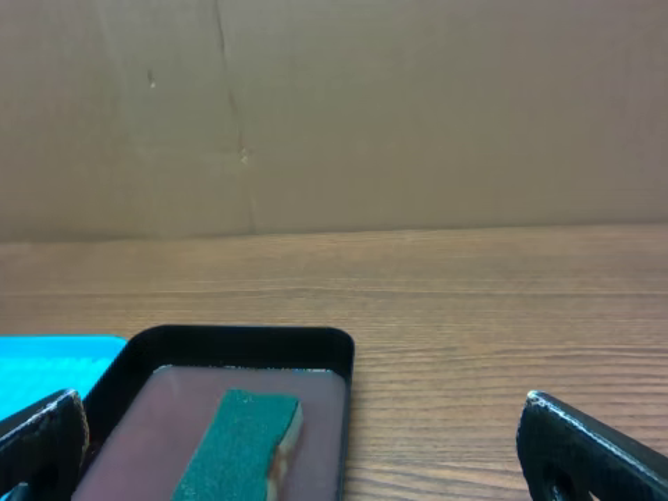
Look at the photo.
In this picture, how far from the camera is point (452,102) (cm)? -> The depth is 54.8 cm.
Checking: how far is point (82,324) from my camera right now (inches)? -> Roughly 18.3 in from the viewpoint.
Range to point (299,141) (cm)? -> About 58.5 cm from the camera.
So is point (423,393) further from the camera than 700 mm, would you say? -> nope
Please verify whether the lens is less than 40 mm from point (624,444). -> nope
